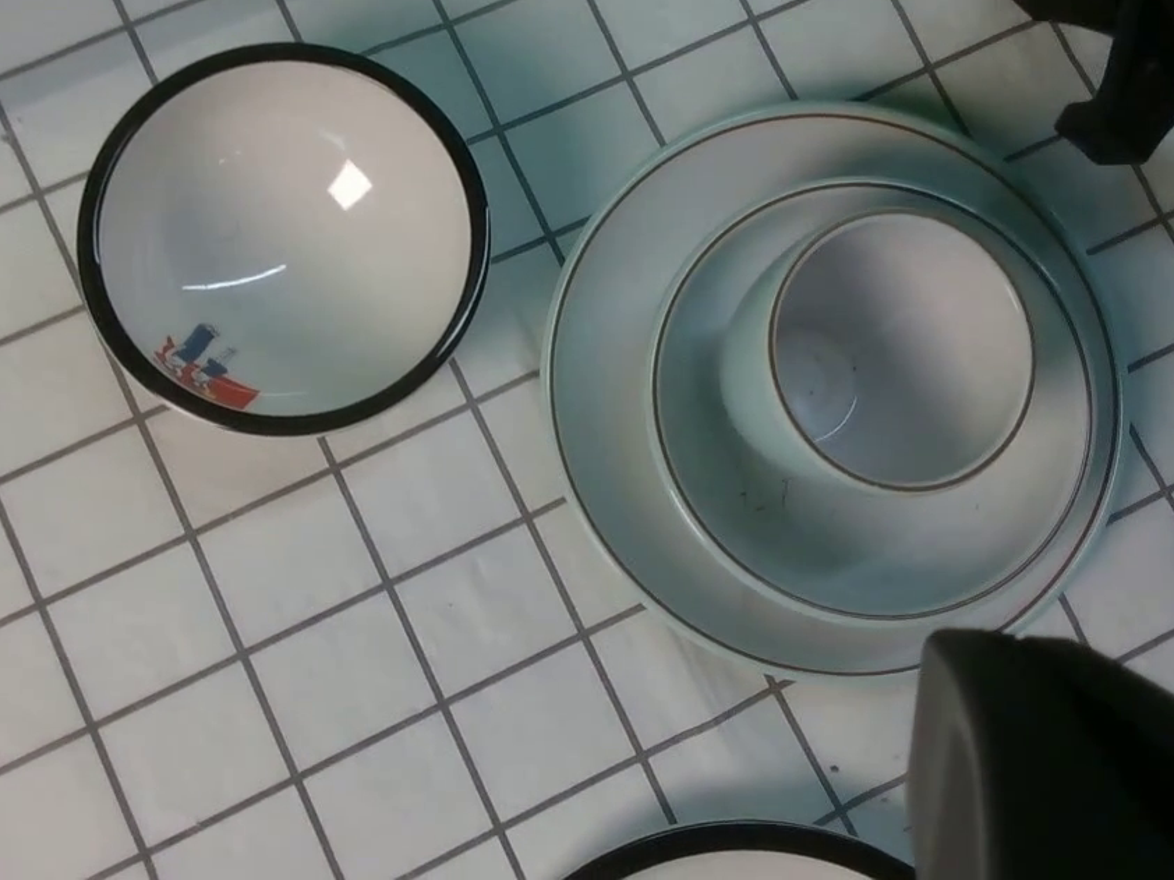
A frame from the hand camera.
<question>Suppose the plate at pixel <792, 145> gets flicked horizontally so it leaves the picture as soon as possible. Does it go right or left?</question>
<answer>right</answer>
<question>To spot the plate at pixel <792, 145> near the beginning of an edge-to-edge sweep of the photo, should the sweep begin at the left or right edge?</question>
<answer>right</answer>
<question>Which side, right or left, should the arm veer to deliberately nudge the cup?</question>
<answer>right</answer>
